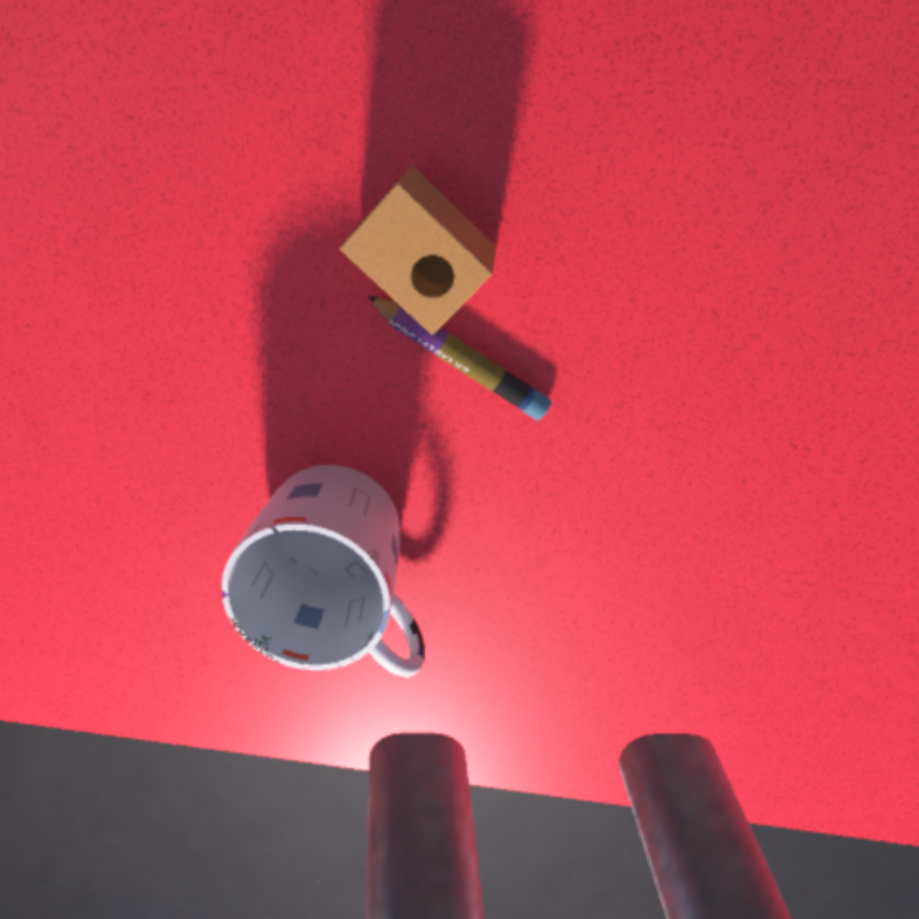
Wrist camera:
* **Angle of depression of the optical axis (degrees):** 65
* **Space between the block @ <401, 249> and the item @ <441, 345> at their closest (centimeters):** 1.0
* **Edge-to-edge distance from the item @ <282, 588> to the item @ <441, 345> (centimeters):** 8.7
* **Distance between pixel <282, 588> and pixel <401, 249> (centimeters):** 22.5
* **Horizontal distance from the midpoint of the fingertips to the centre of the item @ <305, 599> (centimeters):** 21.1
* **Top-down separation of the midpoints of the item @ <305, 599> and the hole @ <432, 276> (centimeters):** 18.0
